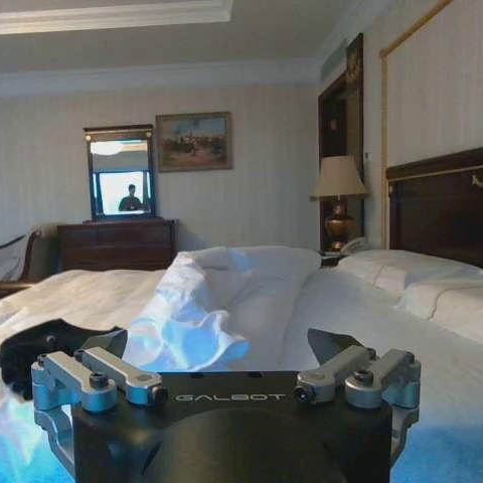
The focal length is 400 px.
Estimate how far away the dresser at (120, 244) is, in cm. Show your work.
Actual size ~ 112.5 cm
Edges: (60, 244), (175, 244)
Apparent size = 175 - 60 = 115 px
Distance = focal length * actual size / apparent size = 400 * 112.5 / 115 = 391.3 cm
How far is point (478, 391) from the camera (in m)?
0.819
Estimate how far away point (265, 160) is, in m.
4.248
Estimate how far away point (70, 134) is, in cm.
424.9
